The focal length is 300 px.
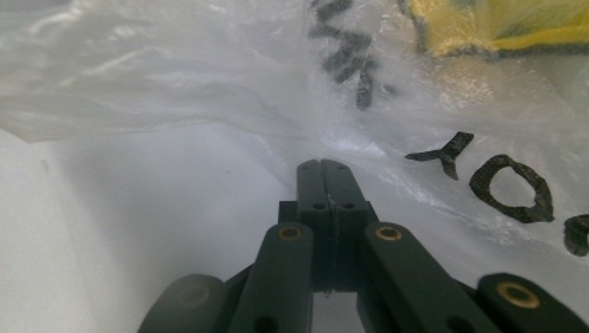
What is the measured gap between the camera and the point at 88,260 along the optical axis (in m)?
0.117

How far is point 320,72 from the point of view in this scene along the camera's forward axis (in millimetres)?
162

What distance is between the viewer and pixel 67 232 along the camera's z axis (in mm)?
120

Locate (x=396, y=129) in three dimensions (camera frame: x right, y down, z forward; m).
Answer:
(0.050, -0.018, 0.148)

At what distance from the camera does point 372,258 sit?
6.6cm

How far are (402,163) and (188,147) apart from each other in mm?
98

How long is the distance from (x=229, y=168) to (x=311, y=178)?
48mm

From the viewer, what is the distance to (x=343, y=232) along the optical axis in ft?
0.255

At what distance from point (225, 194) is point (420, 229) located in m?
0.078

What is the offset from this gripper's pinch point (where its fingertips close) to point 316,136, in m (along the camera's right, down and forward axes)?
(0.002, -0.021, 0.039)

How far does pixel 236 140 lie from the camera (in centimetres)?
14.4

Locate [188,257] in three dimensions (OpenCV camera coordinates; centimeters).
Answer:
(-3.4, 2.9, 9.6)

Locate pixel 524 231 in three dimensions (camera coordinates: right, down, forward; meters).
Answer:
(0.091, 0.026, 0.118)

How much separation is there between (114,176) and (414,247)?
104 mm

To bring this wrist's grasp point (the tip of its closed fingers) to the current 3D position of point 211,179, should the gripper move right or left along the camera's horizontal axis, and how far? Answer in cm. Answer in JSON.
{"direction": "left", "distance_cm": 4.2}

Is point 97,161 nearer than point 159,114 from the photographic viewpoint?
Yes

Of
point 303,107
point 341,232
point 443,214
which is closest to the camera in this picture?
point 341,232

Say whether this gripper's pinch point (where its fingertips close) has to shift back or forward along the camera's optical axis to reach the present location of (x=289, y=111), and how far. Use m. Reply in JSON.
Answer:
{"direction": "forward", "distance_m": 0.042}

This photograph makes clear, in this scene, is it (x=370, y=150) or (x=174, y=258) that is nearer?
(x=174, y=258)

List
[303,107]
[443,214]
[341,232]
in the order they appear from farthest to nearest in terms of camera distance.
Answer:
[303,107] > [443,214] > [341,232]

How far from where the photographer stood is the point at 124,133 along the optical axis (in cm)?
13.1

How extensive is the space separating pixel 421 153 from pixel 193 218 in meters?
0.104

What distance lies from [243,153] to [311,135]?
0.035m

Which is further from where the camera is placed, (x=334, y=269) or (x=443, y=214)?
(x=443, y=214)

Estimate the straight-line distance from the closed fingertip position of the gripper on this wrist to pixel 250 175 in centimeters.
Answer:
3.3

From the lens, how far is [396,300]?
5.5 centimetres

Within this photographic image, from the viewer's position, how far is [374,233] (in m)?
0.070
